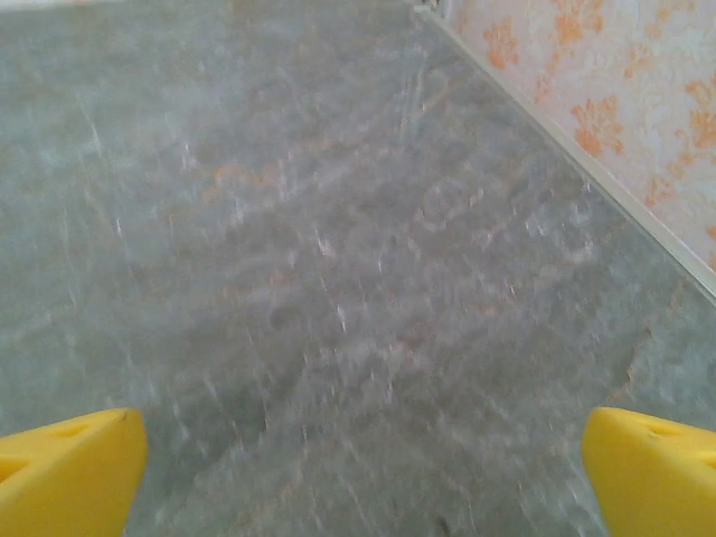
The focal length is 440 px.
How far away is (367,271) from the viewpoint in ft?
0.705

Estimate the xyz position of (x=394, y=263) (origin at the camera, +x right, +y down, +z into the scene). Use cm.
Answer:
(1.6, -0.1, 21.9)

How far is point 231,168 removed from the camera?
0.255 metres

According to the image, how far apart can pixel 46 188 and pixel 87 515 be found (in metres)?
0.222

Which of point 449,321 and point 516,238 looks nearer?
point 449,321

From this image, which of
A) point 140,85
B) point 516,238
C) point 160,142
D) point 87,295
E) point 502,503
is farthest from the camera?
point 140,85

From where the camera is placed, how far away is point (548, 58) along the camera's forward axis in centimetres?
37.1

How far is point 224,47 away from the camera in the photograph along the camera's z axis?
33.8 cm

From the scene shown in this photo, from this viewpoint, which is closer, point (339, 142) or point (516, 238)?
point (516, 238)

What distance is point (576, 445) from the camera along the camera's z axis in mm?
169

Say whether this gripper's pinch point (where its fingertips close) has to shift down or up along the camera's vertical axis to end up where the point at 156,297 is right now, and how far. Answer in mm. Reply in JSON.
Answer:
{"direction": "up", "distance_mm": 20}

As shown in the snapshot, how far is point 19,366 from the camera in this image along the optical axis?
6.97 inches

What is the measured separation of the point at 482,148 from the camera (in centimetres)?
27.8

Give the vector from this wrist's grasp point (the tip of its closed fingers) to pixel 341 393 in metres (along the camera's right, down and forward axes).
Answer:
(-0.009, 0.017, 0.084)

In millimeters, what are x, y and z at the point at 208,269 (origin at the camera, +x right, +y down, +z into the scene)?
(-74, 2, 211)

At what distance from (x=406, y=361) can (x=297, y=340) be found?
48mm

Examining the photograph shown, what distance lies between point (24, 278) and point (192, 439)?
4.65 inches

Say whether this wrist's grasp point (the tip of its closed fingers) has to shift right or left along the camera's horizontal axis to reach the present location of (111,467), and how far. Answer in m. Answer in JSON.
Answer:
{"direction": "left", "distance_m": 0.048}

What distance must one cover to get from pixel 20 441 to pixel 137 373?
0.108 meters

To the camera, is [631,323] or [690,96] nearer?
[631,323]

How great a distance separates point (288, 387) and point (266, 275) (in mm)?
58

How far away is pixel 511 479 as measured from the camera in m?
0.161

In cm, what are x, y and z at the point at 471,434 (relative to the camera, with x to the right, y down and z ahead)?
(4.2, 6.6, 17.0)

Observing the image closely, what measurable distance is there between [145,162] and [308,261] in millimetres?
121

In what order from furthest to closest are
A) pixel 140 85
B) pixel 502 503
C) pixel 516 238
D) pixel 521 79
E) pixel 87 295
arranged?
1. pixel 521 79
2. pixel 140 85
3. pixel 516 238
4. pixel 87 295
5. pixel 502 503

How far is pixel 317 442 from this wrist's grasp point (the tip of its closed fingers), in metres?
0.081

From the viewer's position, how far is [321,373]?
182 millimetres
